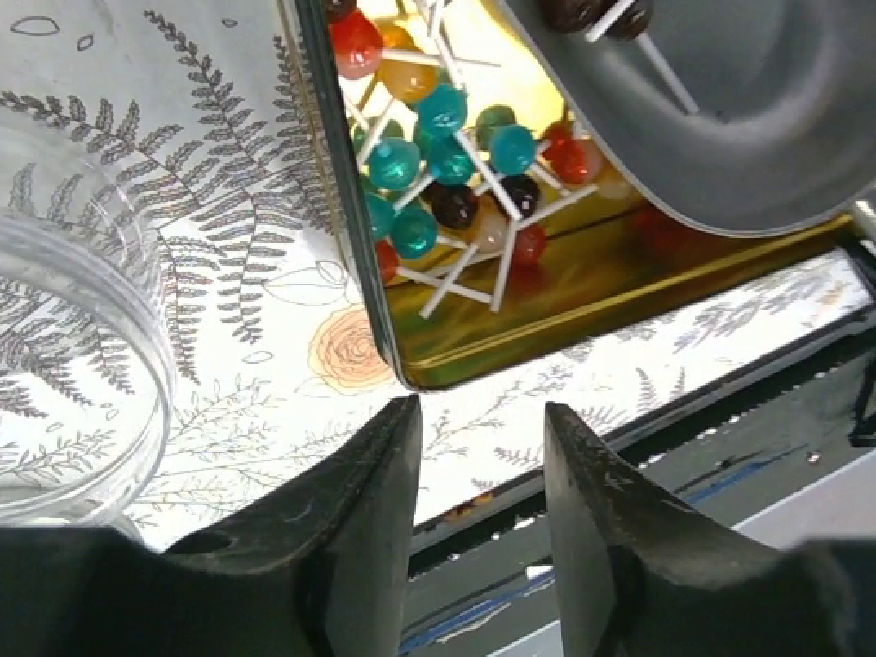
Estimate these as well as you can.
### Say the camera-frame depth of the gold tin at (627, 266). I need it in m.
0.224 m

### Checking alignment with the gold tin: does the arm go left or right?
Right

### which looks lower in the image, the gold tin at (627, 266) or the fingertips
The fingertips

